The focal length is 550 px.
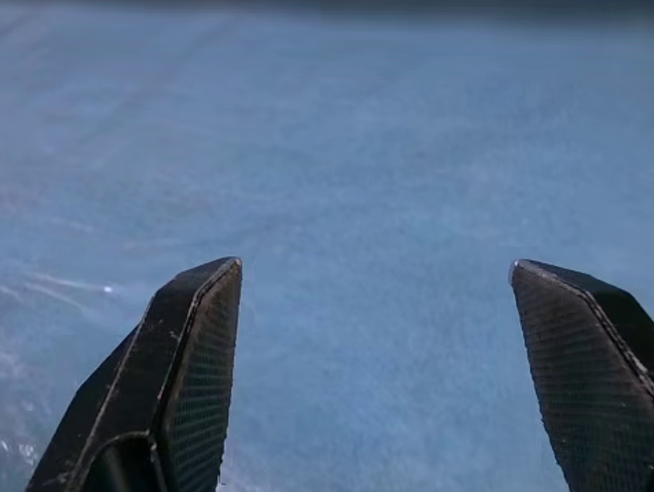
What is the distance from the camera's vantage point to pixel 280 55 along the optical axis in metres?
0.332

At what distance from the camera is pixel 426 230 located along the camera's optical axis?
0.694ft

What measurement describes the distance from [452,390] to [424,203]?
0.276 ft

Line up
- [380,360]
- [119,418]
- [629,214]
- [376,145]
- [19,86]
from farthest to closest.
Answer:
[19,86] > [376,145] > [629,214] > [380,360] > [119,418]

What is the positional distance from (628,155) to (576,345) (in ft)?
0.590

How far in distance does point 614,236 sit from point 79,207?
0.224 m

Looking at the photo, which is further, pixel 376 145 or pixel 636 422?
pixel 376 145

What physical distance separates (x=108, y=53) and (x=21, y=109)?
0.076 meters

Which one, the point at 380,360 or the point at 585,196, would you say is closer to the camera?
the point at 380,360

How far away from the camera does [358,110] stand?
0.910ft

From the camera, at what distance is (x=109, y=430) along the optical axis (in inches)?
2.37

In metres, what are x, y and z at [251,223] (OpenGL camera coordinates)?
(-0.031, 0.009, -0.225)

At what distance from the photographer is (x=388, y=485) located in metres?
0.148

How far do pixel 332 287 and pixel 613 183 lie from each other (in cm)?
12.1

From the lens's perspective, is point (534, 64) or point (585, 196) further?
point (534, 64)

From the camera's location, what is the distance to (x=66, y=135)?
29.6 cm

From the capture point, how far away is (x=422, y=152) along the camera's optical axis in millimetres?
247

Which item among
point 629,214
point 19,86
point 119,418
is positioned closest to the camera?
point 119,418

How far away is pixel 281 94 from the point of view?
0.298 meters

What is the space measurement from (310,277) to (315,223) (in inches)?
1.12

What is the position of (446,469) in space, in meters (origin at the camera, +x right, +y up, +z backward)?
(0.032, -0.060, -0.149)

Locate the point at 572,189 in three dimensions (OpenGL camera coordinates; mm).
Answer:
(98, 23, -218)

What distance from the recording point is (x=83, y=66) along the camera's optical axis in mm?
360
